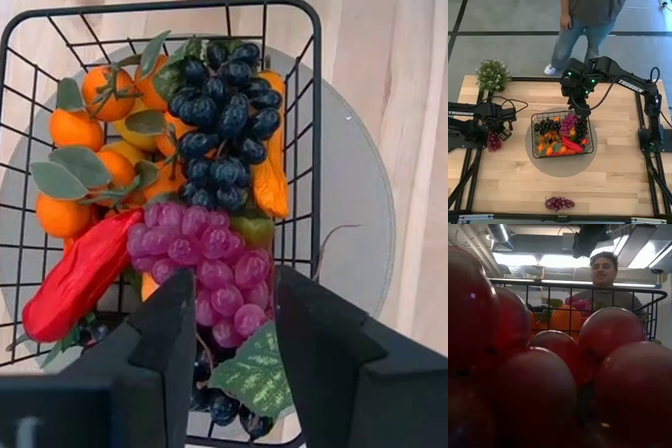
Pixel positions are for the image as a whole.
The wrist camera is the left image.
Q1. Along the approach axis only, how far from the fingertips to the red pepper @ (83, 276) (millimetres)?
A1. 166mm

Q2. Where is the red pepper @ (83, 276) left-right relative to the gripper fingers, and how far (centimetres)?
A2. left: 9.1cm

